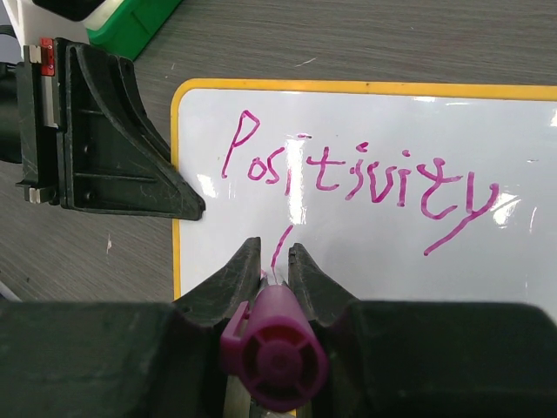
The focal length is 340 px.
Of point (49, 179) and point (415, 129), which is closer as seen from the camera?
point (415, 129)

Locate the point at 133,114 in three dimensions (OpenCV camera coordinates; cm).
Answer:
(-10.0, -6.4, 23.1)

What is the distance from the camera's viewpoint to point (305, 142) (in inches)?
7.22

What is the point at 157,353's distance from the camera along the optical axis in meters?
0.034

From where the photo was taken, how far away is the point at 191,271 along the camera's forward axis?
0.240 m

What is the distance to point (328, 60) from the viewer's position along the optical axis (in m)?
0.364

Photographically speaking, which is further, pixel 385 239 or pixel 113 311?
pixel 385 239

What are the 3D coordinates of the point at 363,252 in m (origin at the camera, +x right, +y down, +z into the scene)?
(0.044, 0.024, 0.182)

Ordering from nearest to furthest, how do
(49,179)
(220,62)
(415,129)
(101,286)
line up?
(415,129) → (49,179) → (101,286) → (220,62)

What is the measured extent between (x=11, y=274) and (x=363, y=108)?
0.444 m

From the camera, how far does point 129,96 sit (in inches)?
9.04

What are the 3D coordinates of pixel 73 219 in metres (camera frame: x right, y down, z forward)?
(-0.243, 0.012, 0.399)

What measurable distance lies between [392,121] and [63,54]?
185 millimetres

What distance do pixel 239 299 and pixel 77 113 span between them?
178 millimetres

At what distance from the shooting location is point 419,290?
6.79 inches

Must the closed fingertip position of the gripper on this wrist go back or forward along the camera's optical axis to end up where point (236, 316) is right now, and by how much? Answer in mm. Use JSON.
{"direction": "back", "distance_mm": 79}

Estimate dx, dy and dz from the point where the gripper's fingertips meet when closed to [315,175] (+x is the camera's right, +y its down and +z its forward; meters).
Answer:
(0.022, -0.036, 0.035)

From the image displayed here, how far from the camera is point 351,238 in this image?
183 mm

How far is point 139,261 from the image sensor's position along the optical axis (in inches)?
13.59

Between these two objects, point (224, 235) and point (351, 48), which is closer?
point (224, 235)

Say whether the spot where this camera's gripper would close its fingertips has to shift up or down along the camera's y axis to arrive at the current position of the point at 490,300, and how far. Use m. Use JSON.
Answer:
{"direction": "down", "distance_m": 0.025}

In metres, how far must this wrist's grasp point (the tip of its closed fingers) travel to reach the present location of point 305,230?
0.049

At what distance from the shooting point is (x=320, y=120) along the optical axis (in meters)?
0.177

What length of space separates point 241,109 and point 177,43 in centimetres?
33.3

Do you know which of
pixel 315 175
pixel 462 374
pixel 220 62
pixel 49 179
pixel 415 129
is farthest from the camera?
pixel 220 62

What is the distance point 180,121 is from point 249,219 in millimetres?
77

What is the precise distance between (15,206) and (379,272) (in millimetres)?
479
